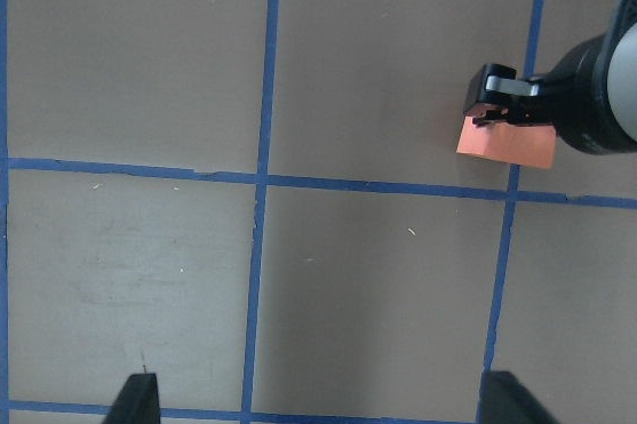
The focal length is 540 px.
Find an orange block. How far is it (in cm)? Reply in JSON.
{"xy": [506, 143], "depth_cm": 44.3}
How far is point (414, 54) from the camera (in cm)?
48.8
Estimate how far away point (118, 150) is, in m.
0.49
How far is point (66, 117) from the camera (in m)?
0.49
